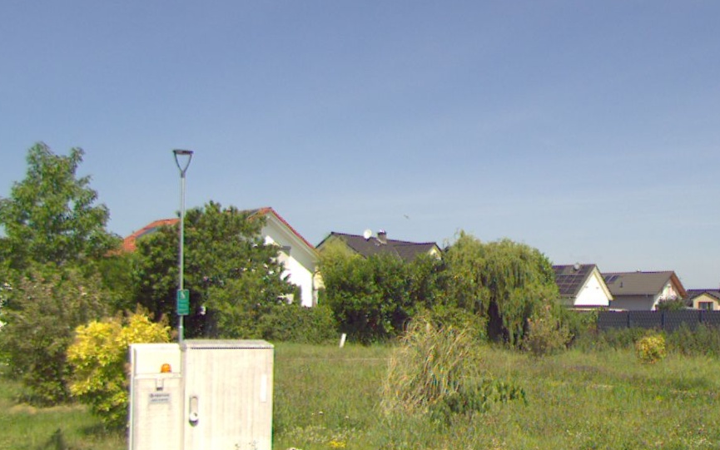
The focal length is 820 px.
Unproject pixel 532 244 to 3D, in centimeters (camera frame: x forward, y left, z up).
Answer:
(4986, -1068, -113)

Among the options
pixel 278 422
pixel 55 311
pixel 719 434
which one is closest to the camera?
pixel 719 434

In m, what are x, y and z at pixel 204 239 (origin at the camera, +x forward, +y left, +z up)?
(38.42, 6.82, -0.68)

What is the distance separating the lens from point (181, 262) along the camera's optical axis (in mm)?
39492

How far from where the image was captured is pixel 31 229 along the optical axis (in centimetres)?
1596

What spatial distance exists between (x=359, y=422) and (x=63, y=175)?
32.6 ft

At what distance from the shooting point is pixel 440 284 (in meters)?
46.1

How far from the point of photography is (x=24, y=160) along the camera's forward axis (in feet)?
54.3

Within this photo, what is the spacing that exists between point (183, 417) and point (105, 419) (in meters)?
3.40

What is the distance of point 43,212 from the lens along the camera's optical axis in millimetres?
16192

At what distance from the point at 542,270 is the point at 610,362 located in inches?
1189

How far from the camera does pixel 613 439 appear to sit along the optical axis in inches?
310

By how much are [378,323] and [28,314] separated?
106 ft

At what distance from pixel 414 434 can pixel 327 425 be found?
6.26ft

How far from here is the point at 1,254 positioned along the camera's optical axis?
16192 millimetres

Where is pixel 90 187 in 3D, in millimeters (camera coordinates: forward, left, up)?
(17584, 5302, 671)

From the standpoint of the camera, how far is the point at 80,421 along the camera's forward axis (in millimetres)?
8955

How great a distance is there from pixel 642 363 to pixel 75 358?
14110 mm

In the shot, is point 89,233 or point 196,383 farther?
point 89,233

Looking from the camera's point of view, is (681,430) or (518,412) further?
(518,412)

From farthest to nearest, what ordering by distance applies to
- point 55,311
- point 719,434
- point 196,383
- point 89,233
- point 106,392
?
point 89,233 > point 55,311 > point 106,392 > point 719,434 > point 196,383

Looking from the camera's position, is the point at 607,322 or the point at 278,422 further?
the point at 607,322

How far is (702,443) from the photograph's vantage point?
7.75 m
